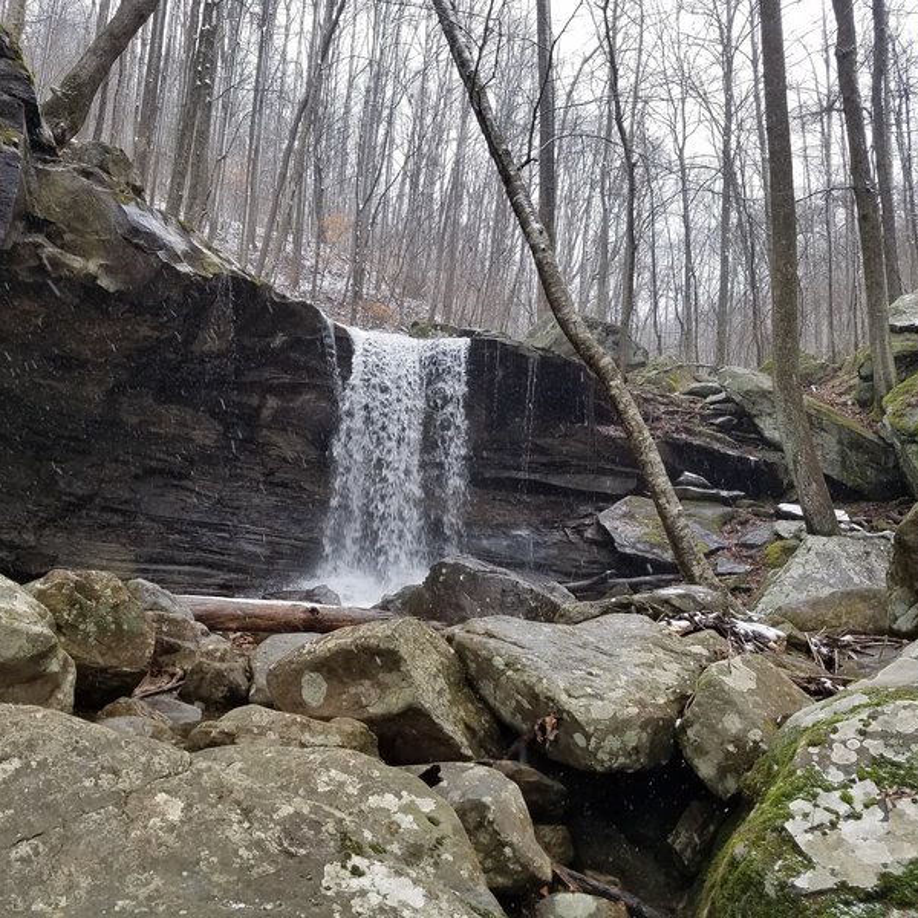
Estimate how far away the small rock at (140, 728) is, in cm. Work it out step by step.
Edge pixels: (100, 718), (174, 736)
Real size ~ 33.4 cm
Size in the image = sqrt((174 - 100)**2 + (736 - 718)**2) = 76 px
Focal length ~ 720 px
Distance from the camera = focal length * real size / size in the image = 720 * 33.4 / 76 = 316.4 cm
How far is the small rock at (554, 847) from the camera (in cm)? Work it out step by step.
Edge pixels: (558, 823), (558, 863)
Real size ~ 16.6 cm
Size in the image = 863 - 823 = 40 px
Distance from the camera = focal length * real size / size in the image = 720 * 16.6 / 40 = 298.8 cm
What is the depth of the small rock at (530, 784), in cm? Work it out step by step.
Edge pixels: (498, 759), (559, 820)
Real size ~ 37.3 cm
Size in the image = sqrt((559 - 498)**2 + (820 - 759)**2) = 86 px
Distance from the camera = focal length * real size / size in the image = 720 * 37.3 / 86 = 312.3 cm
